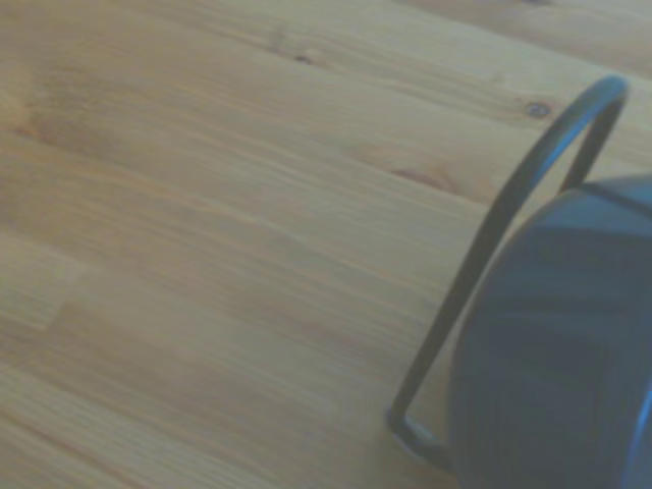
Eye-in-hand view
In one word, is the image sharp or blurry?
Blurry
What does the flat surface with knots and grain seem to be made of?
It seems to be made of wood.
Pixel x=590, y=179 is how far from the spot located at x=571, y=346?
~0.17 meters
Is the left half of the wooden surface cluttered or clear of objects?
The left half of the surface is clear of objects.
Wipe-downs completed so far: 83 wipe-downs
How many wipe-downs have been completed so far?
83 wipe-downs
